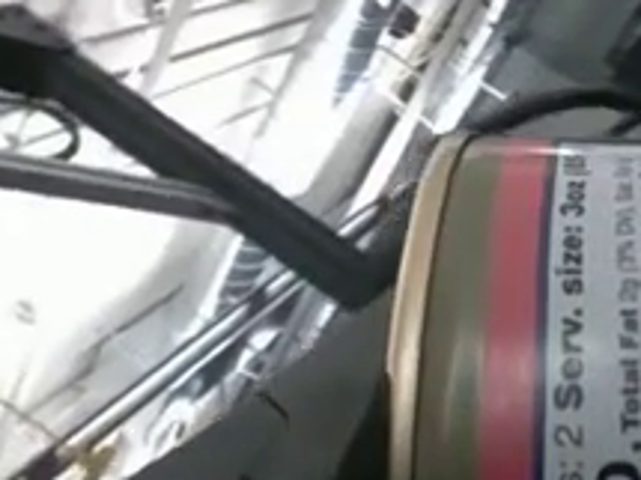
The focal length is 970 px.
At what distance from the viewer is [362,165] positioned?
17.159ft

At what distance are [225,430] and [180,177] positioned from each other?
71.0 cm

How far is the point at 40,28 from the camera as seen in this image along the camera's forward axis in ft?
2.673

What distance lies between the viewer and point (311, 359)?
0.277 feet

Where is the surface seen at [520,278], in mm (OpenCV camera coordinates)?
(17, 3, 81)

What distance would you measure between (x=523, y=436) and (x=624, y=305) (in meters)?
0.014

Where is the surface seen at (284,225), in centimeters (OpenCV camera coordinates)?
(-2.3, -1.2, 74.5)

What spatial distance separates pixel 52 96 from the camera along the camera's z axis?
80.4cm

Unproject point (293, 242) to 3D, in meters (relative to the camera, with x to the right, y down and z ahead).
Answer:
(-0.016, 0.001, 0.743)

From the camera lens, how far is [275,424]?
0.074 metres

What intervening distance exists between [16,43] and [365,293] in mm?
330

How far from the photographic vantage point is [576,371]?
0.247 feet

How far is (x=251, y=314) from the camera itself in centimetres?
498.9

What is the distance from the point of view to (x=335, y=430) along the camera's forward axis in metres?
0.072

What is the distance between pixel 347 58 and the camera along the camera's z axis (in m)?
4.680
